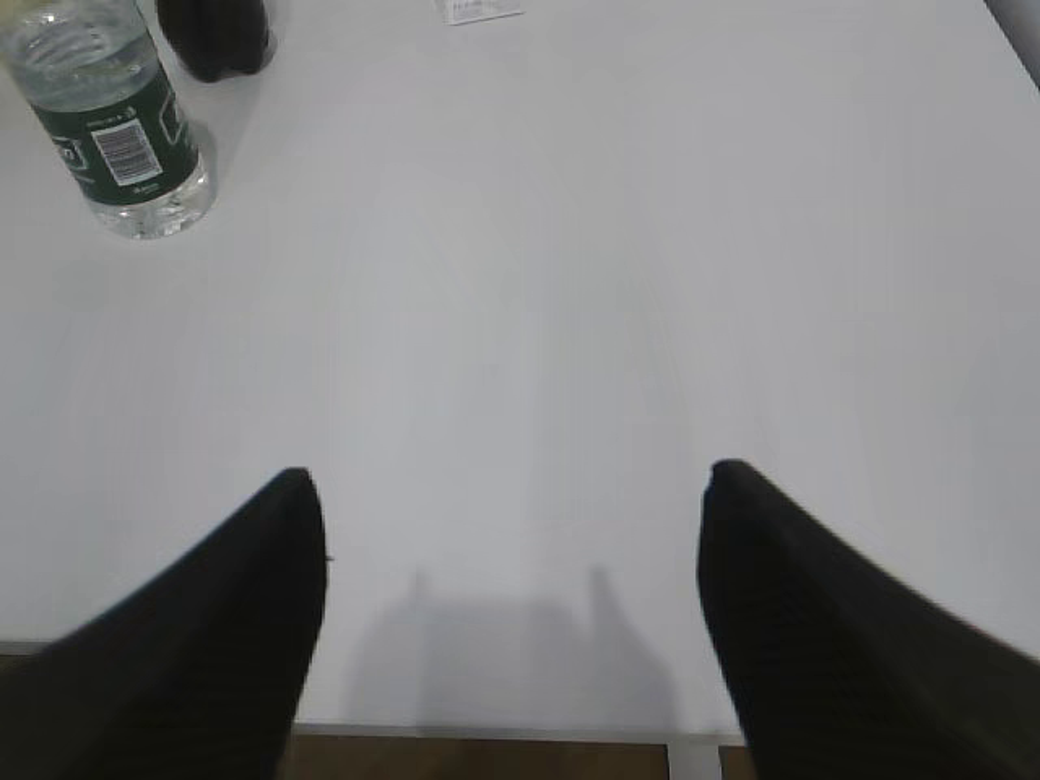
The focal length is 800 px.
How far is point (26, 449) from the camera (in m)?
0.32
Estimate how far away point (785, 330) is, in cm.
34.3
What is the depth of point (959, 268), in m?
0.36
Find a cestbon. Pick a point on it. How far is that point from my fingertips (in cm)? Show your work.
Where the fingertips would meet: at (515, 527), depth ≈ 12.1 cm
Cestbon: at (116, 119), depth ≈ 32.9 cm
Ahead = object depth - fingertip depth = 32.9 - 12.1 = 20.8 cm
Right of the fingertips ≈ -16.6 cm
Down from the fingertips ≈ -12.4 cm
Total distance = sqrt(ahead^2 + right^2 + down^2) = sqrt(20.8^2 + (-16.6)^2 + (-12.4)^2) = 29.4 cm
